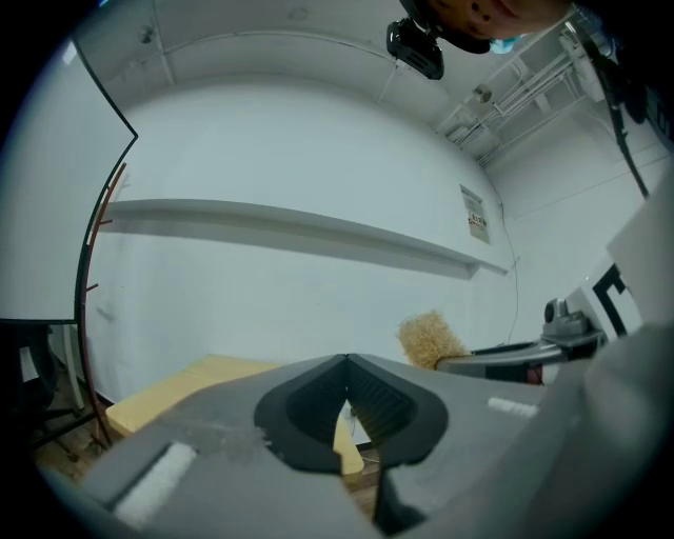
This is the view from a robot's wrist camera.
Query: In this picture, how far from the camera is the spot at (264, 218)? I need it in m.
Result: 0.769 m
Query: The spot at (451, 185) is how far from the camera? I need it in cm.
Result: 102.9 cm
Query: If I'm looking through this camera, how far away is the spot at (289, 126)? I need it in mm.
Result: 737 mm
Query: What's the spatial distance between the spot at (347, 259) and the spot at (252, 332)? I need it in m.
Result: 0.614 m
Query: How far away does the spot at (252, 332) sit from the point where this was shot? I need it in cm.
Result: 69.2 cm
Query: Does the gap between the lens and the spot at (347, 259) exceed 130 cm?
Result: No
